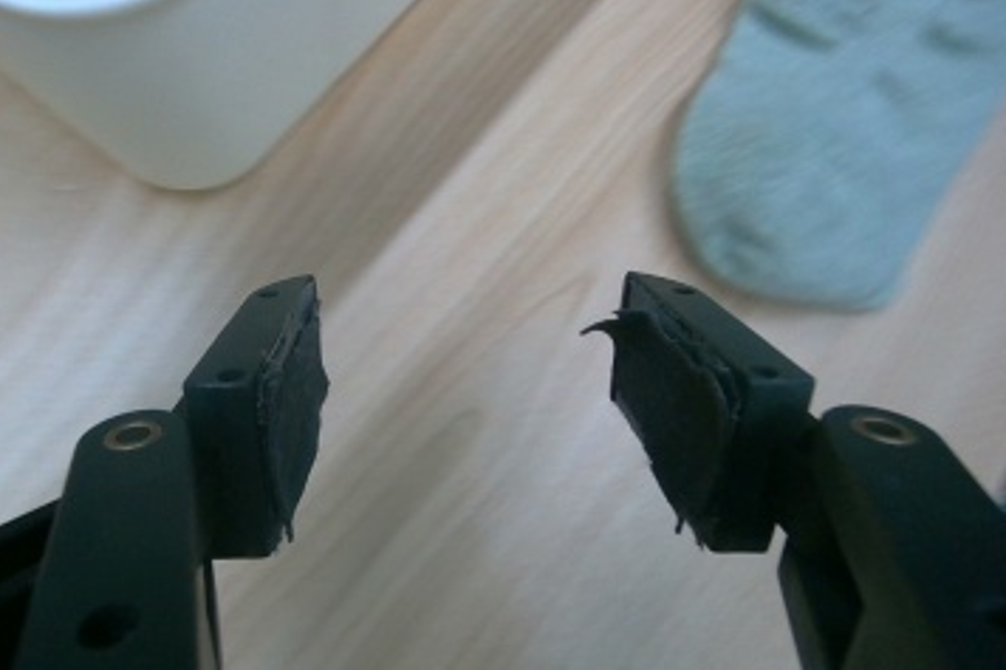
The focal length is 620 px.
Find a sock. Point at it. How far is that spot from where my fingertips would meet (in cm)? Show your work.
Where the fingertips would meet: at (453, 304), depth ≈ 10.8 cm
Sock: at (849, 97), depth ≈ 18.8 cm
Ahead = object depth - fingertip depth = 18.8 - 10.8 = 8.0 cm
Right of the fingertips ≈ 12.6 cm
Down from the fingertips ≈ -6.7 cm
Straight-line distance = √(ahead² + right² + down²) = √(8.0² + 12.6² + (-6.7)²) = 16.4 cm
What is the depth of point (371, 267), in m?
0.168
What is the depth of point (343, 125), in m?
0.176
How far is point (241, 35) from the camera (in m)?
0.120
